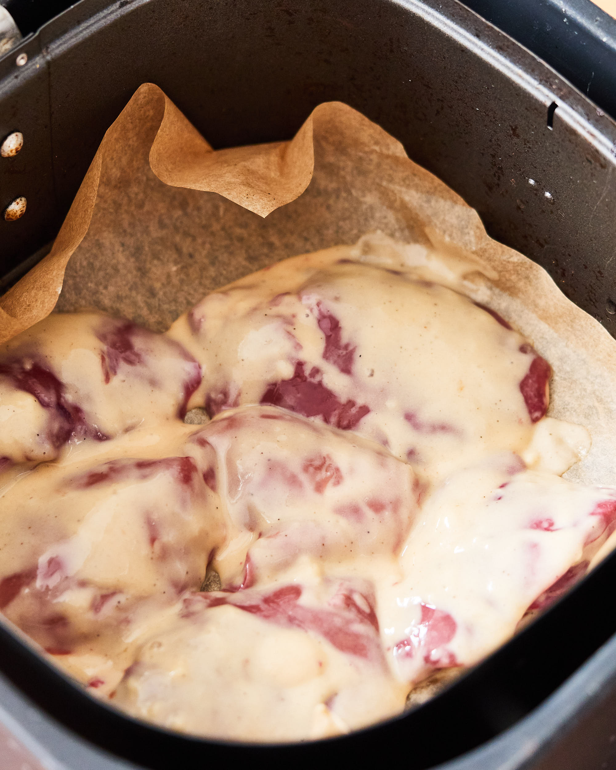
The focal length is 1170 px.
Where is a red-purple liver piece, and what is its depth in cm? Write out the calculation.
Location: (304, 487)
Edges: (193, 450), (409, 524)
Span in the image = √((409 - 193)² + (524 - 450)²) = 228 px
Actual span ≈ 6.5 cm
Distance from the camera = focal length · actual span / span in the image = 1170 · 6.5 / 228 = 33.4 cm
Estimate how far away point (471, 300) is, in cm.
36.2
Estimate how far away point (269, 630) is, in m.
0.310
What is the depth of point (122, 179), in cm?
35.3
